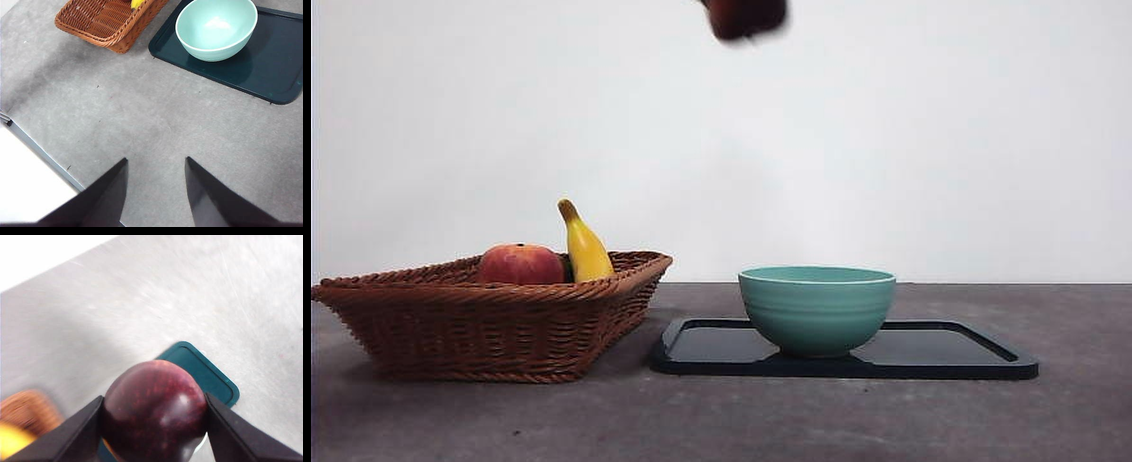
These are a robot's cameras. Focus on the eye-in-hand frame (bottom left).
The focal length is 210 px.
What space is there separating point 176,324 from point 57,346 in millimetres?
252

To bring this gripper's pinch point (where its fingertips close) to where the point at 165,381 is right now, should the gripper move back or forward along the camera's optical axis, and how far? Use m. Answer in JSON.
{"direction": "back", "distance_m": 0.022}

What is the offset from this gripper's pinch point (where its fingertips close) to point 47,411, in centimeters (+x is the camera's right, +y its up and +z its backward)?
(-15.9, -6.3, -19.4)

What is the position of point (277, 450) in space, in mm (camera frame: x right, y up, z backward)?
(39, -33, -70)

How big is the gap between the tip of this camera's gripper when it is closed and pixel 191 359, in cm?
32.4

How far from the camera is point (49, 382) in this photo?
39.8 centimetres

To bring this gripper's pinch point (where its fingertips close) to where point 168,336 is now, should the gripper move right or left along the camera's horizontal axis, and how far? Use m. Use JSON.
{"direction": "right", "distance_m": 0.027}

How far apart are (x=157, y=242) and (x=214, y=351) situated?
0.353 meters

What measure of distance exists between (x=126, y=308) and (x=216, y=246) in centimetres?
33.2

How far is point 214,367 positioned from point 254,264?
0.344 m

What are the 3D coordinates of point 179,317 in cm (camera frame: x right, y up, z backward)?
(5.5, 7.1, -48.8)

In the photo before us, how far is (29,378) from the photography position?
1.310 ft

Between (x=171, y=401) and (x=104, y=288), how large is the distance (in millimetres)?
464

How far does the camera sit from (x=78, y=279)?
1.693 feet

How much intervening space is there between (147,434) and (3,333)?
0.465m

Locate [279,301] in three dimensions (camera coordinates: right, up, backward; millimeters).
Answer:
(304, 117, -530)

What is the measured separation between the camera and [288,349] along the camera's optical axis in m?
0.468

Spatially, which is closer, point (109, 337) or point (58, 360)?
point (58, 360)

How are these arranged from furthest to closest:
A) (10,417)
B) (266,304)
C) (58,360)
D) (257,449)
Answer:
(266,304) > (58,360) > (10,417) > (257,449)

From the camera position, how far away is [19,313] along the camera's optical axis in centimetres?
46.2

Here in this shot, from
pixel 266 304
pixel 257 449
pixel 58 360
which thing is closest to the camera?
pixel 257 449

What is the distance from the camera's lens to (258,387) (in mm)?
423

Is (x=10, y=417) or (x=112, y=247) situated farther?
(x=112, y=247)

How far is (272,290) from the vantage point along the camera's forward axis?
546 mm

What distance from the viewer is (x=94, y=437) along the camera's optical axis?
99 millimetres

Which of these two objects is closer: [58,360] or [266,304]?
[58,360]

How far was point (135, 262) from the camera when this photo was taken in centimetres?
55.6
